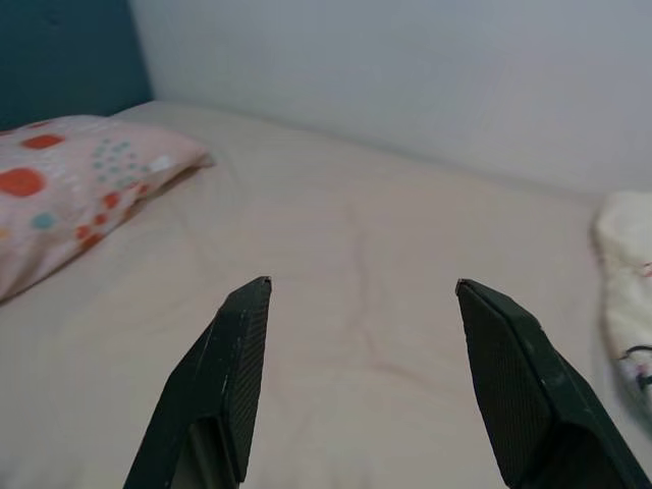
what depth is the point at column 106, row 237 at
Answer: Its depth is about 689 millimeters.
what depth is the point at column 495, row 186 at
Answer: Its depth is about 813 millimeters.
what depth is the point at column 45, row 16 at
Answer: Its depth is about 895 millimeters.
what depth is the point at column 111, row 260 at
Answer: Its depth is about 646 millimeters.
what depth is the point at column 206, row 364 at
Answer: Its depth is about 74 millimeters.
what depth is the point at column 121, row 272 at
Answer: Its depth is about 623 millimeters.
